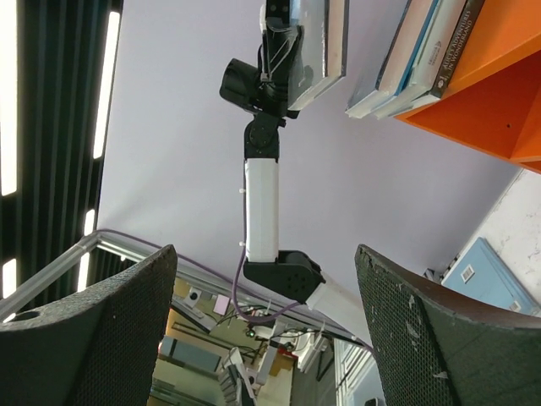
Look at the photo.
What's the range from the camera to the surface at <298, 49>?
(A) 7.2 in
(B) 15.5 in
B
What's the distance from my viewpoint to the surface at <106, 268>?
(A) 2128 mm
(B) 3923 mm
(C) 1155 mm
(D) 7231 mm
B
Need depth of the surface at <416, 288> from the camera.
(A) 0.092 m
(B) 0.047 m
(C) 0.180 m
A
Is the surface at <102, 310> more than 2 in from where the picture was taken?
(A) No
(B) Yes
B
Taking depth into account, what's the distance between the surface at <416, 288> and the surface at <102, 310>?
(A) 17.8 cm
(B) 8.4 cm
B
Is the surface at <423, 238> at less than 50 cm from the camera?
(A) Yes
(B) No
B
